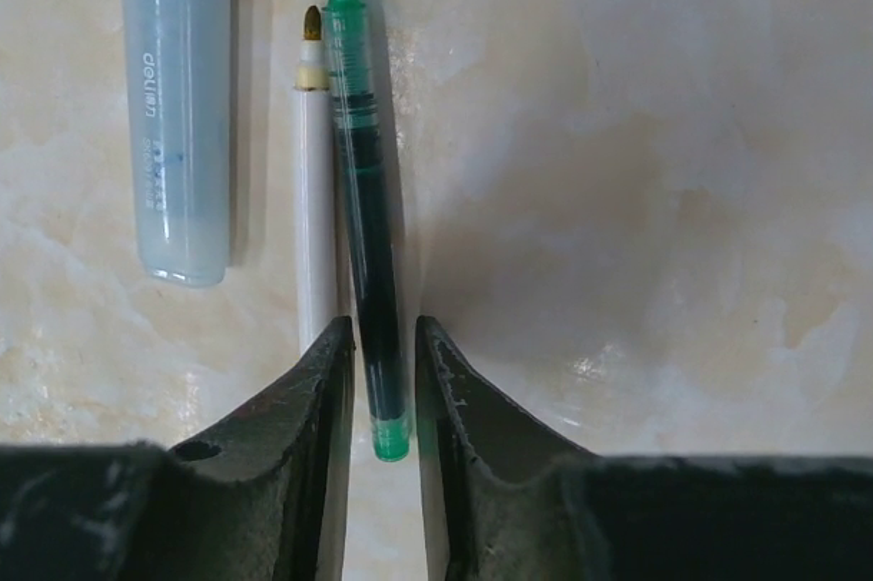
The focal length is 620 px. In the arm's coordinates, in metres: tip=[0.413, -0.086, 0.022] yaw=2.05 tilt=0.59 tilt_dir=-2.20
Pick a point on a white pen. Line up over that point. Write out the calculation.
White pen: pixel (311, 93)
Going straight down, the gripper lands at: (386, 327)
Gap right in the image ~ -0.016 m
Gap up in the image ~ 0.054 m
Image right, in the arm's axes = (cos(yaw), sin(yaw)) = (cos(2.05), sin(2.05)) = (-0.461, 0.887)
Image up, in the arm's axes = (-sin(yaw), cos(yaw)) = (-0.887, -0.461)
Move = gap right * image right + gap up * image up = -0.016 * (-0.461, 0.887) + 0.054 * (-0.887, -0.461) = (-0.041, -0.039) m
New position = tip + move = (0.413, -0.086) + (-0.041, -0.039) = (0.372, -0.125) m
Distance to move = sqrt((-0.041)**2 + (-0.039)**2) = 0.057 m
Lined up before the move (within 0.02 m)? 0.057 >= 0.02, so no
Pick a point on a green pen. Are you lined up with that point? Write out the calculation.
Green pen: pixel (345, 16)
Going straight down, the gripper lands at: (386, 327)
Gap right in the image ~ -0.007 m
Gap up in the image ~ 0.070 m
Image right, in the arm's axes = (cos(yaw), sin(yaw)) = (cos(2.05), sin(2.05)) = (-0.461, 0.887)
Image up, in the arm's axes = (-sin(yaw), cos(yaw)) = (-0.887, -0.461)
Move = gap right * image right + gap up * image up = -0.007 * (-0.461, 0.887) + 0.070 * (-0.887, -0.461) = (-0.059, -0.038) m
New position = tip + move = (0.413, -0.086) + (-0.059, -0.038) = (0.354, -0.124) m
Distance to move = sqrt((-0.059)**2 + (-0.038)**2) = 0.070 m
Lined up (within 0.02 m)? 0.070 >= 0.02, so no
